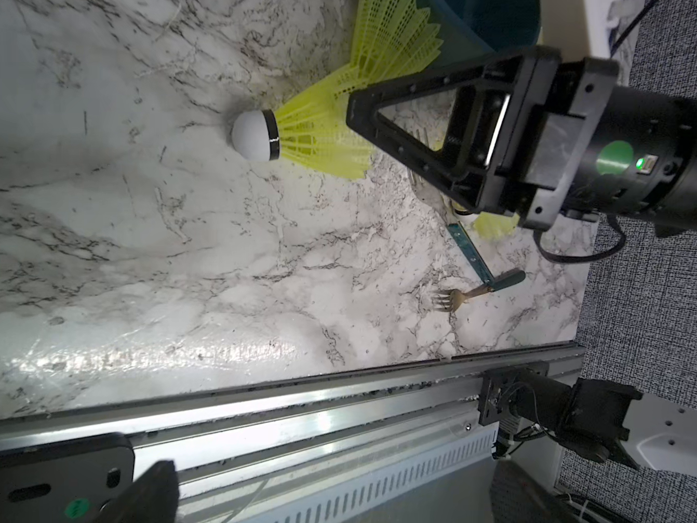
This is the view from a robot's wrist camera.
[request] Tell me the width of the end shuttlecock in the real world.
A: 1.1 inches B: 1.6 inches C: 2.4 inches
[reply] A
